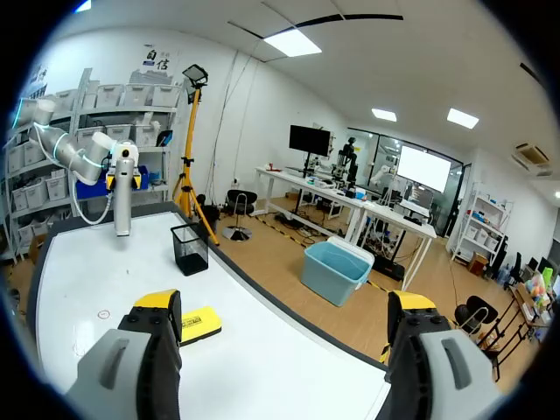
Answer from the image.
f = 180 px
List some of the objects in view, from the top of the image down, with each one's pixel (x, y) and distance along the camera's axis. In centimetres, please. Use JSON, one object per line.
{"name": "black monitor", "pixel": [314, 141], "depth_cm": 233.6}
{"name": "white projection screen", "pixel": [432, 171], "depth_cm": 145.3}
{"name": "yellow tripod", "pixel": [184, 192], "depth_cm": 181.0}
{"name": "black stool", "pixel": [239, 202], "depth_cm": 188.5}
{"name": "white table", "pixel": [426, 232], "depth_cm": 129.1}
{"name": "black mesh pen holder", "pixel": [190, 241], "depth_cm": 35.8}
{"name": "light blue plastic bin", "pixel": [331, 271], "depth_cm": 132.2}
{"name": "yellow whiteboard eraser", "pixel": [202, 323], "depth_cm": 25.0}

